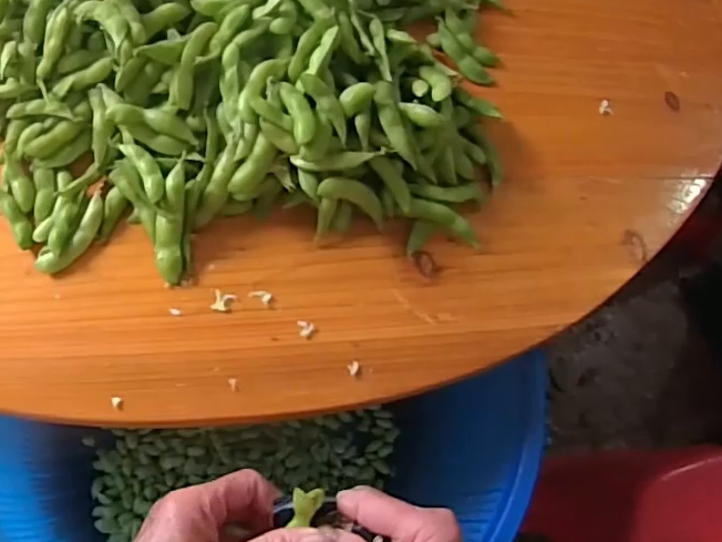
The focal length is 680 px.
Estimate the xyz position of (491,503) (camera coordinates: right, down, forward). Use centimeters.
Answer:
(9.7, 14.9, 43.7)

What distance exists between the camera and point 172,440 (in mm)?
528

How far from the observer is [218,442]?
1.757 ft

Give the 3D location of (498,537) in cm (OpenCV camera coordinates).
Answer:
(9.9, 16.2, 40.9)

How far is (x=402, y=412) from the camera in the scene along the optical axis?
580 millimetres

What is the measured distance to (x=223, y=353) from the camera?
370 mm

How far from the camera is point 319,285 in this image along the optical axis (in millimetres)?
397

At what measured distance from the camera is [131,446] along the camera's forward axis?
1.703ft

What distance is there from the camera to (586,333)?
4.385 feet

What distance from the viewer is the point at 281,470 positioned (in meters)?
0.533

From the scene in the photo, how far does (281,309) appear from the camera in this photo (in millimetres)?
387
